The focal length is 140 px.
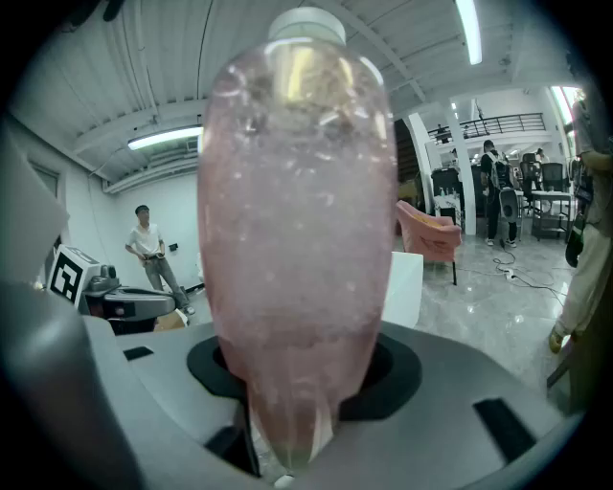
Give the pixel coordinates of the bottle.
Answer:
[296,240]

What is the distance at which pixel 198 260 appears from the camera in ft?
8.443

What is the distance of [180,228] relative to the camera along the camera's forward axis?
97.35 inches

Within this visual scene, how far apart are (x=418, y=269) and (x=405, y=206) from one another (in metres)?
1.217

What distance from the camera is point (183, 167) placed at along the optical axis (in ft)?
7.190

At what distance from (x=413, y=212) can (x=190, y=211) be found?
3936 mm

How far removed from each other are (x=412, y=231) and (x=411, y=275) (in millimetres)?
859

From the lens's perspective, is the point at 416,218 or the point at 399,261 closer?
the point at 399,261

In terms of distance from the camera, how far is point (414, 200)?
2.662 m

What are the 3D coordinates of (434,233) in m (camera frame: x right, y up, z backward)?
(1.232, 0.100, -1.126)

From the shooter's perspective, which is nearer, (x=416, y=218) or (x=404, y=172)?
(x=416, y=218)

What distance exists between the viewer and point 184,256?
8.275ft

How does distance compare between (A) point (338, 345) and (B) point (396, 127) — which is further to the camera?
(B) point (396, 127)

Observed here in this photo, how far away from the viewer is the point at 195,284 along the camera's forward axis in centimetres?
263.5

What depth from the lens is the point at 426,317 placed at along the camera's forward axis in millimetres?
901

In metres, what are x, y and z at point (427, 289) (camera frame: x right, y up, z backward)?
(1.250, -0.477, -1.199)

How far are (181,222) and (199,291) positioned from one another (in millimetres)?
1524

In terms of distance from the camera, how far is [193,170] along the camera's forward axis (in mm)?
2482
